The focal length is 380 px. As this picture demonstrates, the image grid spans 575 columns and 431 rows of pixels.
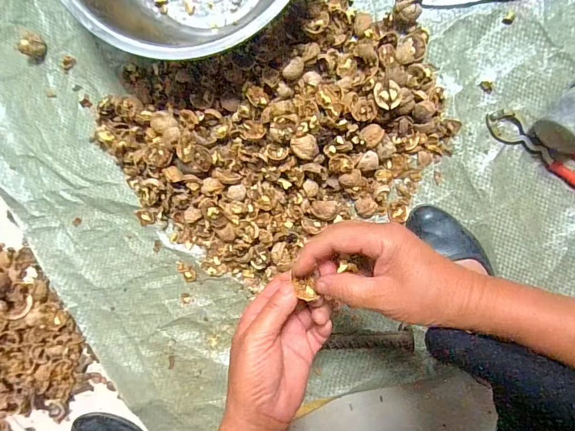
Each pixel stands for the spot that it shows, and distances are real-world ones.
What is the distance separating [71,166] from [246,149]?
0.259 m

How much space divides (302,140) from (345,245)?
0.710ft

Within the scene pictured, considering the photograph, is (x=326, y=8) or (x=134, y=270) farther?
(x=134, y=270)

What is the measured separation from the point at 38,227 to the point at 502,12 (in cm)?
67.9

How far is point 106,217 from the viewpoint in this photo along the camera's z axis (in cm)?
55.2

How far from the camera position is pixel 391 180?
47.9 centimetres

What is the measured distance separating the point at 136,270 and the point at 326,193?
0.291m

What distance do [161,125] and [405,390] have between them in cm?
47.7

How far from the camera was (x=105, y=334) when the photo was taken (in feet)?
1.830

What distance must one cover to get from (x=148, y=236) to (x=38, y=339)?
0.220 m

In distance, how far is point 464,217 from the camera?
0.479 metres

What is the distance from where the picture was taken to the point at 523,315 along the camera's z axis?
0.237 meters

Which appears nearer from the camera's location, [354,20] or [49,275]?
[354,20]

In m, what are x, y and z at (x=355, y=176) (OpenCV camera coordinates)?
(0.084, -0.049, 0.462)

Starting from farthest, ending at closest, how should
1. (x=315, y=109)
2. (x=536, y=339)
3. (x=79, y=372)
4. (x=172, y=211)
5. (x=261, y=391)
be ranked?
(x=79, y=372) → (x=172, y=211) → (x=315, y=109) → (x=261, y=391) → (x=536, y=339)

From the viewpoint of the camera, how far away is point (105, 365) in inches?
21.89

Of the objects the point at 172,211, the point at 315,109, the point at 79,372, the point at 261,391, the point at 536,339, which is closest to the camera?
the point at 536,339

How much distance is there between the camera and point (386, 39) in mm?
458

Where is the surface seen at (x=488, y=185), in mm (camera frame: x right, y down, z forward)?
(255, -38, 465)

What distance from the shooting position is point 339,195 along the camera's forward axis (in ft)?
1.613

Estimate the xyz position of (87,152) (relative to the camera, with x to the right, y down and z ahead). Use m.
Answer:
(-0.276, -0.088, 0.545)

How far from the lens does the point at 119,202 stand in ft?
1.745
